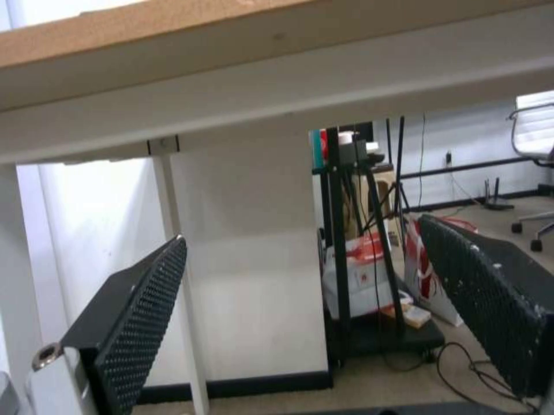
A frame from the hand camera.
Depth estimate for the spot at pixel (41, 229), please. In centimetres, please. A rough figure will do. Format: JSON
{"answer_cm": 89}
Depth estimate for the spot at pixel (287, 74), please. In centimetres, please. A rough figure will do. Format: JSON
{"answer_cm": 30}
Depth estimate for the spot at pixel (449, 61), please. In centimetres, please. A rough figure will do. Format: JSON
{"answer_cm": 28}
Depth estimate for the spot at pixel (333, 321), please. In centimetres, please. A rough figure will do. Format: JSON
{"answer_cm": 113}
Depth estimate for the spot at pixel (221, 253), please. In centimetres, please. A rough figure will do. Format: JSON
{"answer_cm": 92}
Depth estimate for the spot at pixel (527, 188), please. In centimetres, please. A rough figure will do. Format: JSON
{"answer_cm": 277}
